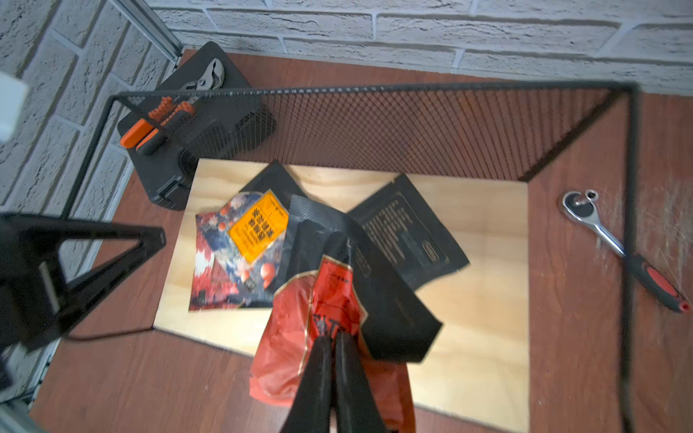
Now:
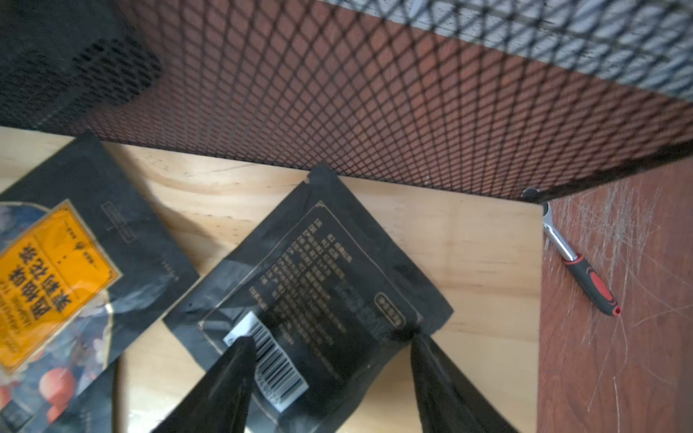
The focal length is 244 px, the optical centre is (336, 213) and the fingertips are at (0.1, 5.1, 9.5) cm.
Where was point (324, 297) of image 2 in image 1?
[395, 239]
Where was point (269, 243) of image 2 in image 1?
[368, 210]
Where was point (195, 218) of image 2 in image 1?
[323, 197]
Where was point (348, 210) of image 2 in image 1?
[412, 195]
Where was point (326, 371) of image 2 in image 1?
[394, 271]
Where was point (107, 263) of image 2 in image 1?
[288, 216]
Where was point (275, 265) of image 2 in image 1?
[370, 220]
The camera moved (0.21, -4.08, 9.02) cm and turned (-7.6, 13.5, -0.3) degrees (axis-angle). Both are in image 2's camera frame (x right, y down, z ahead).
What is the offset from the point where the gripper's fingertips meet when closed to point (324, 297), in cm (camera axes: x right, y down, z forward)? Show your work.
In image 1: (395, 239)
Lens distortion: small
Without the rotation = (395, 239) rotated by (7.6, -13.5, 0.3) degrees = (336, 206)
Parallax in y = 206 - 297 = -91 px
Pixels from centre = 206 - 213 = -7 px
Depth = (focal length · move down - pixels from centre · move ahead) / parallax = (244 · (-4.08) - (-7) · 9.02) / (-91) = (-995.52 - (-63.14)) / (-91) = -932.38 / (-91) = 10.2 cm
Right of the camera ≈ -0.5 cm
Down from the camera ≈ 3.3 cm
From the fingertips = (right, down, depth) - fingertips = (-0.5, 3.3, 10.2) - (0.1, 5.1, 9.5) = (-0.6, -1.8, 0.7) cm
Is that point where the fingertips would close? maybe
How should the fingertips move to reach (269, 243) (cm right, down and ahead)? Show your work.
In image 1: (368, 210)
Lens distortion: small
Without the rotation = (368, 210) rotated by (7.6, -13.5, 0.3) degrees = (310, 177)
Parallax in y = 177 - 243 = -66 px
Pixels from centre = 177 - 213 = -36 px
Depth = (focal length · move down - pixels from centre · move ahead) / parallax = (244 · (-4.08) - (-36) · 9.02) / (-66) = (-995.52 - (-324.72)) / (-66) = -670.8 / (-66) = 10.2 cm
Right of the camera = (x - centre x) · depth / focal length = (269 - 336) · 10.2 / 244 = -2.8 cm
Down from the camera = (y - centre y) · depth / focal length = (243 - 213) · 10.2 / 244 = 1.3 cm
From the fingertips = (right, down, depth) - fingertips = (-2.8, 1.3, 10.2) - (0.1, 5.1, 9.5) = (-2.9, -3.8, 0.7) cm
Is that point where the fingertips would close? no
